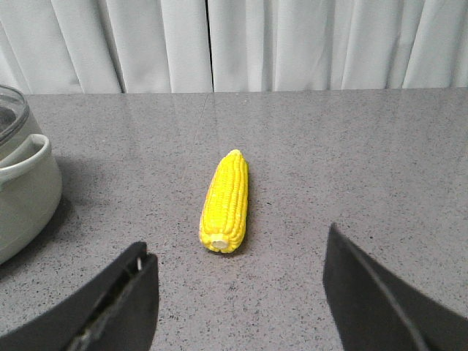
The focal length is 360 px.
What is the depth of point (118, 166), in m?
0.555
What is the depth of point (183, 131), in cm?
63.7
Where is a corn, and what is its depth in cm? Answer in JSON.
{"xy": [224, 208], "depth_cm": 39.6}
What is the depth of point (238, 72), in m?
0.746
